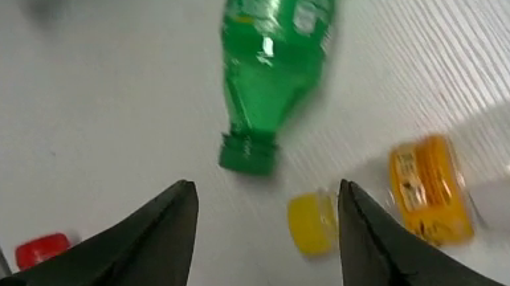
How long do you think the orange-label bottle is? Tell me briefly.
Roughly 1.9 in.
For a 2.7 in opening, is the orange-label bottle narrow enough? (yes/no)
yes
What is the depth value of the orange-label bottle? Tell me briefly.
9.5 in from the camera.
